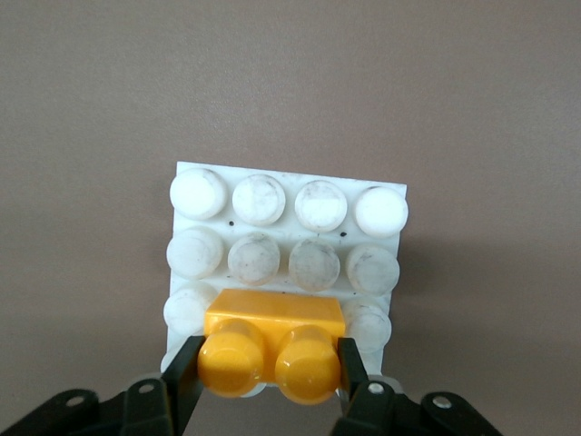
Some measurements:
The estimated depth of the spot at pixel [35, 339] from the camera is 8.3 inches.
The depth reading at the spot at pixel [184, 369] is 5.1 inches.
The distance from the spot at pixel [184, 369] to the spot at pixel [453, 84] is 7.7 inches.
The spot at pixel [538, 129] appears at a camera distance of 7.8 inches.
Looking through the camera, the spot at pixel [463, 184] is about 7.9 inches away.
